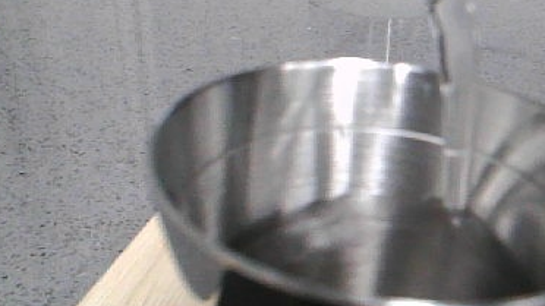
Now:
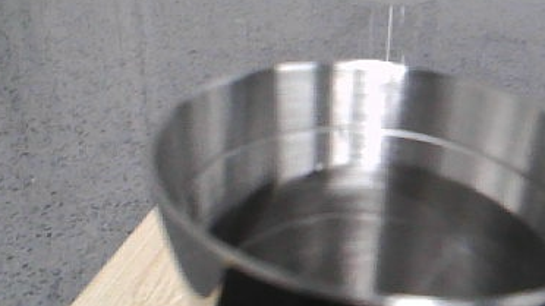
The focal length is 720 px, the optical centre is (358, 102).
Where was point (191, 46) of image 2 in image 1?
[186, 63]
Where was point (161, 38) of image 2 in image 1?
[157, 56]
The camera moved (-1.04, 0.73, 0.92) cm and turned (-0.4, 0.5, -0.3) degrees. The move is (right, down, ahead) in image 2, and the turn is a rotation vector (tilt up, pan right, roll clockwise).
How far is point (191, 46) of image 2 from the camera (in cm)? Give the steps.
In image 1: (186, 63)
Lens distortion: small
Without the rotation = (186, 63) rotated by (0.4, -0.5, 0.3) degrees = (179, 57)
Parallax in x = 179 − 191 = -12 px
Pixels from centre = 179 − 358 = -179 px
Depth = (focal length × move right − pixels from centre × move ahead) / parallax = (720 × (-1.04) − (-179) × 0.92) / (-12) = (-748.8 − (-164.68)) / (-12) = -584.12 / (-12) = 48.7 cm
